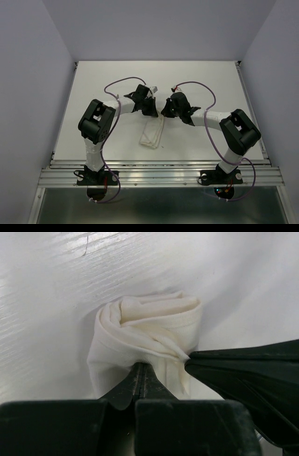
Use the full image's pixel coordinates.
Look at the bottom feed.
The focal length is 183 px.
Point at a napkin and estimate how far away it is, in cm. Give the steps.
Pixel: (149, 332)
Edge pixels: (91, 344), (196, 345)
Apparent span = √((196 - 91)² + (345 - 344)²) = 105 px
Real span ≈ 8.0 cm
Depth = focal length × real span / apparent span = 183 × 8.0 / 105 = 13.9 cm
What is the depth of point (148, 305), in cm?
13.1
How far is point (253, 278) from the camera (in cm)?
20.6
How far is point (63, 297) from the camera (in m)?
0.114
